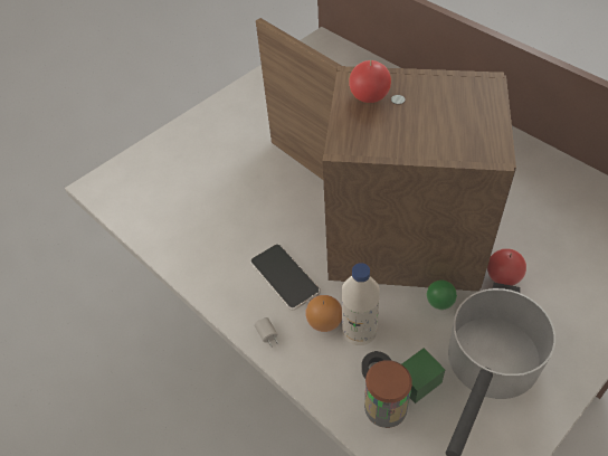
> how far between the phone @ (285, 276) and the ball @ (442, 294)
Approx. 31.2 centimeters
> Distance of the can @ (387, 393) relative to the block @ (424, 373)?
Approx. 11.0 centimeters
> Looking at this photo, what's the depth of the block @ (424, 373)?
Approx. 106.5 centimeters
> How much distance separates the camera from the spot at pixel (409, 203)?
Approx. 105.6 centimeters
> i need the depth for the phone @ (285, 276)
Approx. 126.4 centimeters
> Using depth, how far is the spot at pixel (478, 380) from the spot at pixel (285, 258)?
Approx. 46.8 centimeters
